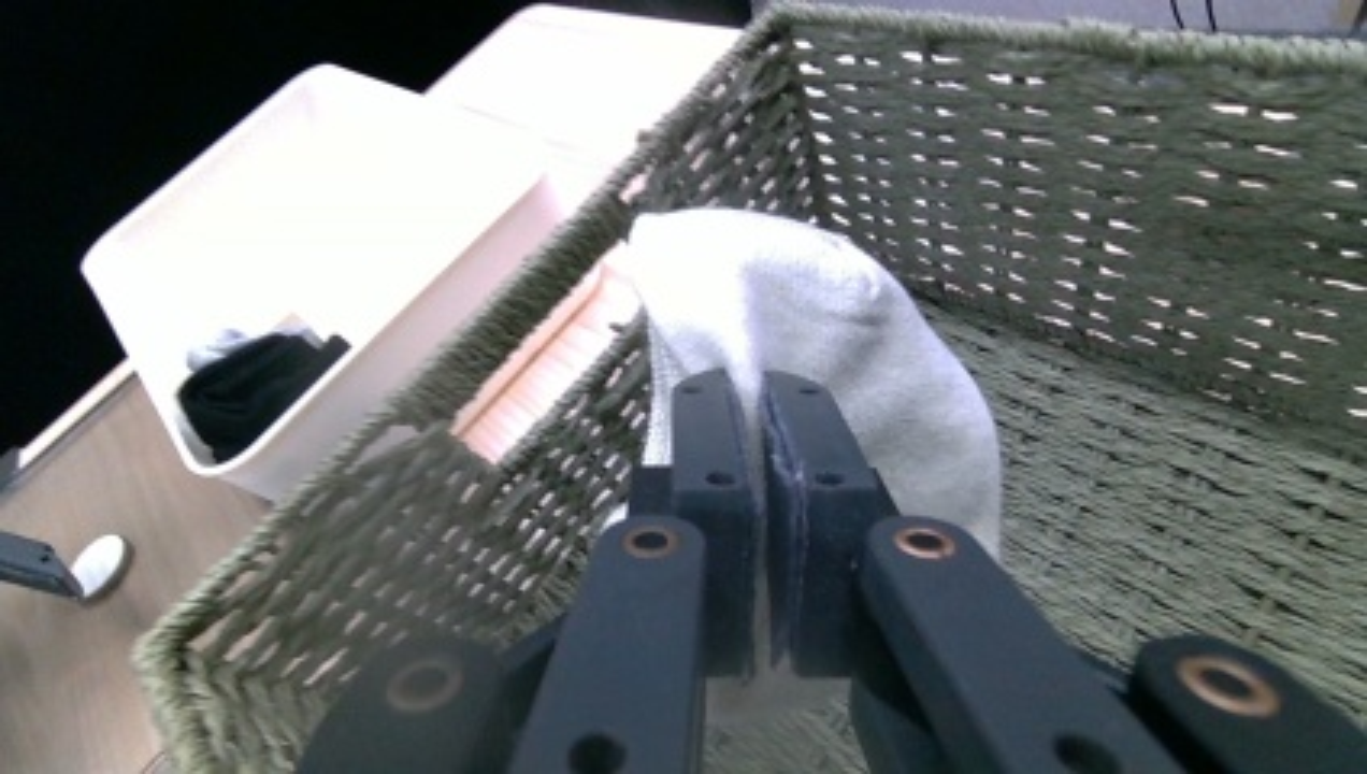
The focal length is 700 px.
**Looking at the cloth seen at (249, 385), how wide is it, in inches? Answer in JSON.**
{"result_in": 1.3}

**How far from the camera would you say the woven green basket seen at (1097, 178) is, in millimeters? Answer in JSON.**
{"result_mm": 198}

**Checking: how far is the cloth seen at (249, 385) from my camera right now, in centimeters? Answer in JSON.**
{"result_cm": 27.5}

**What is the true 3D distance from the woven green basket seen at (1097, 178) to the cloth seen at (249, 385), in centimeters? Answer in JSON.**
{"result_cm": 30.5}

